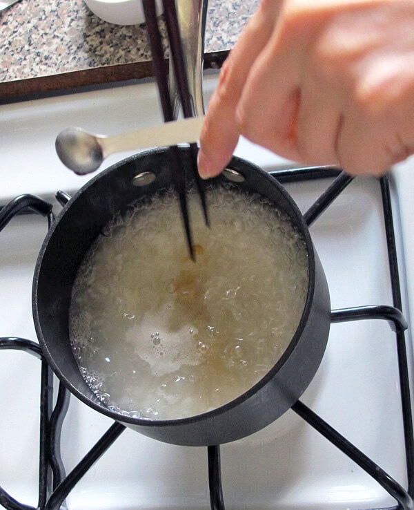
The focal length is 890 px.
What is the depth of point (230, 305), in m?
0.59
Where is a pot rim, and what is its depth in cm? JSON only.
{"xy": [252, 390], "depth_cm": 48.3}
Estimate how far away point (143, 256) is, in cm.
64.0
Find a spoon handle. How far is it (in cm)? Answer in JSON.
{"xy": [154, 137], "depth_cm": 46.0}
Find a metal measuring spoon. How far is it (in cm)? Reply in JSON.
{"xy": [103, 146], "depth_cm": 48.4}
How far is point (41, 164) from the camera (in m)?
0.70
